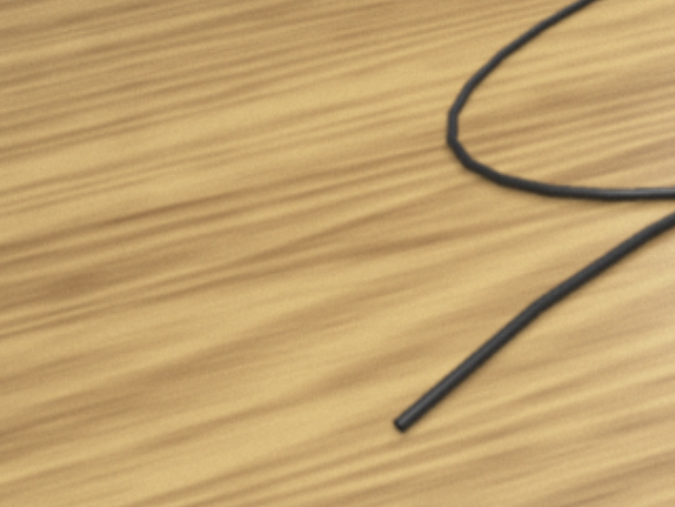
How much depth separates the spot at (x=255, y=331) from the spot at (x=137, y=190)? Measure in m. 0.071 m
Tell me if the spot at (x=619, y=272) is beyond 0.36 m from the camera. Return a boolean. False
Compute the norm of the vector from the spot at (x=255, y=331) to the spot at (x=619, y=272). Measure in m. 0.114 m
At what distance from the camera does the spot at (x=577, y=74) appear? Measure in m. 0.328 m
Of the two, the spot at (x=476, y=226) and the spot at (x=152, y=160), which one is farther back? The spot at (x=152, y=160)
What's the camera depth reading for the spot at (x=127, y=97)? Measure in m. 0.383 m
